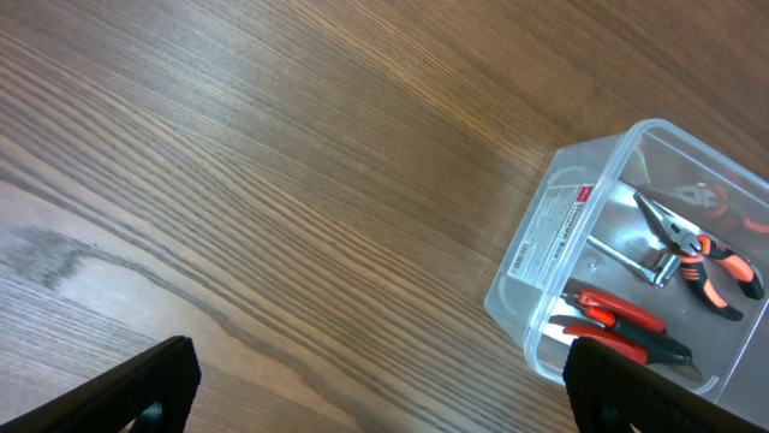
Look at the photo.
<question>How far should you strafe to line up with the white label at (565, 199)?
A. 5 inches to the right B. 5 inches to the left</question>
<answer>A</answer>
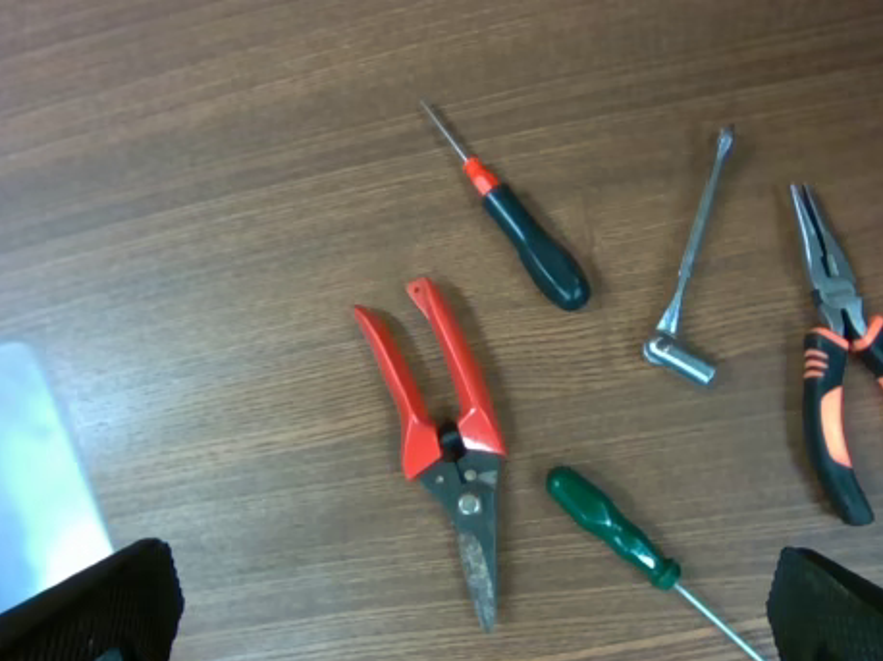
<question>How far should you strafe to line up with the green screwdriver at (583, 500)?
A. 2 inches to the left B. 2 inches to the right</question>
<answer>B</answer>
